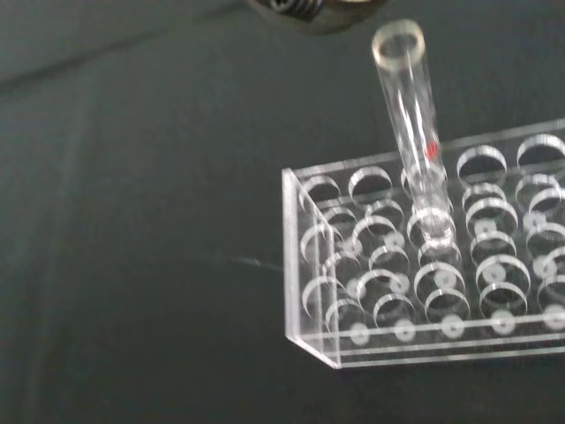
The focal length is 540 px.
- In this photo, does pixel <322, 53> lie less than 700 millimetres from the point the shot was taken from?
- Yes
- Can you tell if pixel <452, 253> is closer to the camera than pixel <14, 404>?
- Yes
- Which is nearer in depth, pixel <489, 39> or pixel <139, 73>?
- Pixel <489, 39>
- Is pixel <56, 26> further back in the scene than pixel <123, 277>?
- Yes
- dist pixel <489, 39> to pixel <14, 404>? Roughly is fine. Don't use digits.
- Three hundred seventy-seven millimetres
- I need the actual distance from pixel <139, 73> to pixel <56, 26>, not the on-screen one. Roughly is fine. Don't use digits.
- One hundred twenty-nine millimetres
